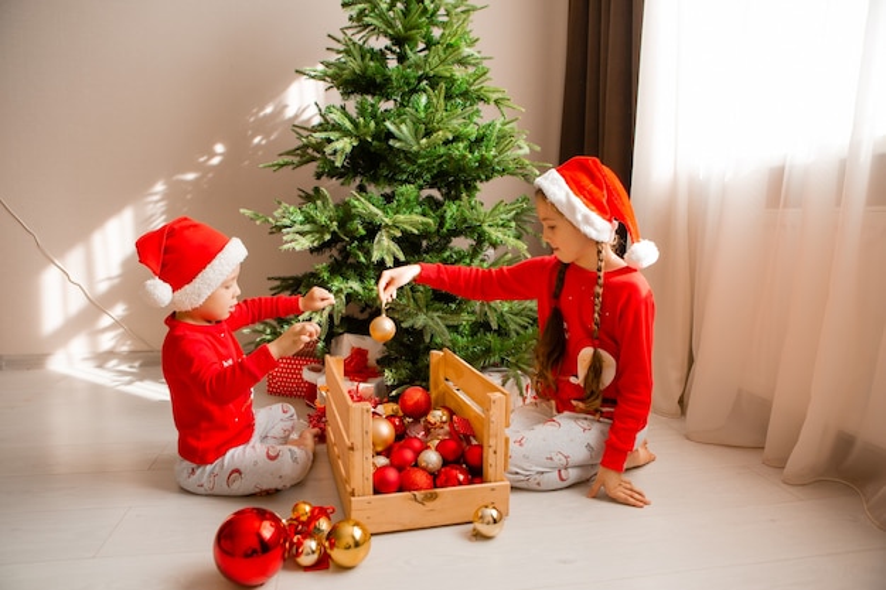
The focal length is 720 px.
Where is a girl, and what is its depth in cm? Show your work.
Pixel: (573, 336)
Endpoints: (556, 169), (590, 494)
Size in the image = sqrt((590 - 556)^2 + (494 - 169)^2) = 327 px
Real size ≈ 68.9 cm
Depth = focal length * real size / size in the image = 720 * 68.9 / 327 = 151.7 cm
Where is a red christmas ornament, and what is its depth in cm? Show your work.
Pixel: (251, 546)
Endpoints: (227, 577), (275, 514)
Size in the image = sqrt((275 - 227)^2 + (577 - 514)^2) = 79 px
Real size ≈ 12.5 cm
Depth = focal length * real size / size in the image = 720 * 12.5 / 79 = 113.9 cm
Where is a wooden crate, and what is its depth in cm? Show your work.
Pixel: (430, 501)
Endpoints: (333, 469), (504, 432)
Size in the image = sqrt((504 - 333)^2 + (469 - 432)^2) = 175 px
Real size ≈ 33.0 cm
Depth = focal length * real size / size in the image = 720 * 33.0 / 175 = 135.8 cm
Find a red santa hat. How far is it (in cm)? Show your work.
Pixel: (596, 205)
Endpoints: (556, 167), (654, 261)
Size in the image = sqrt((654 - 556)^2 + (261 - 167)^2) = 136 px
Real size ≈ 27.2 cm
Depth = focal length * real size / size in the image = 720 * 27.2 / 136 = 144.0 cm
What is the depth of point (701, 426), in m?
1.769
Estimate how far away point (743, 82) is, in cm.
170.0
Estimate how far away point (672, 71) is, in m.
1.901
